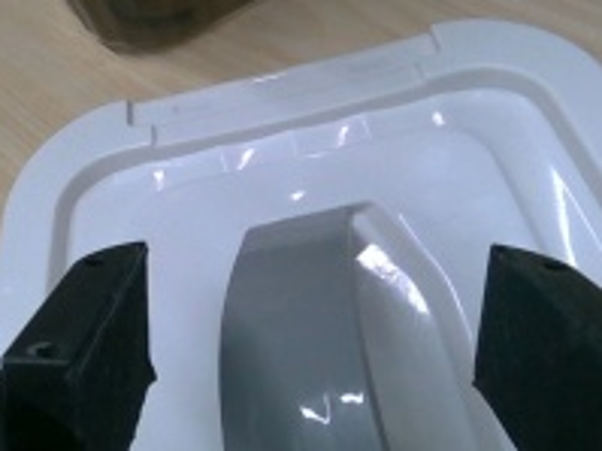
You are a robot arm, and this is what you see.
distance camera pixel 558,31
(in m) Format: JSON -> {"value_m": 0.206}
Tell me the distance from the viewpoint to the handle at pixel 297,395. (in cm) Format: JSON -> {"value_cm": 10.4}
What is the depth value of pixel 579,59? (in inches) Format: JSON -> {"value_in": 7.8}
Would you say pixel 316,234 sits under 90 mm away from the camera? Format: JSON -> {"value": false}
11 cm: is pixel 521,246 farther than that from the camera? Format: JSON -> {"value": true}
